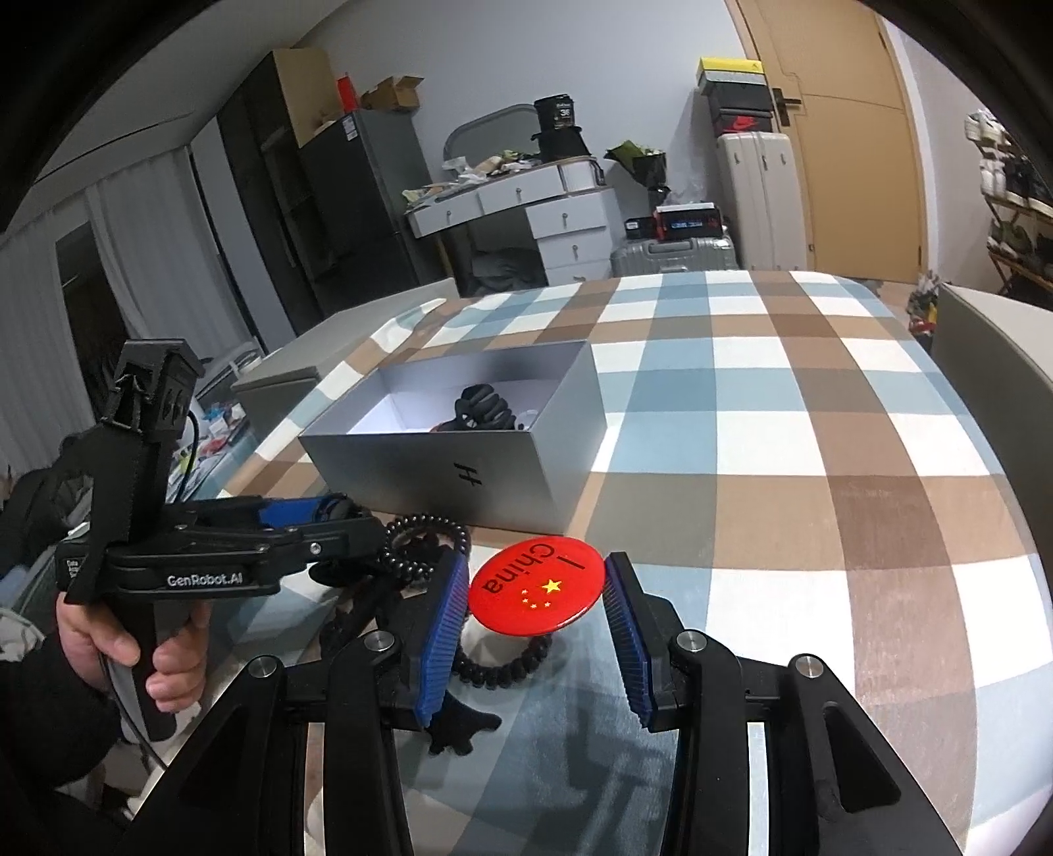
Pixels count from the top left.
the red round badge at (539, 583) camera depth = 11.2 centimetres
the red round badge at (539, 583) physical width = 4.1 centimetres
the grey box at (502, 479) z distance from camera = 19.1 centimetres
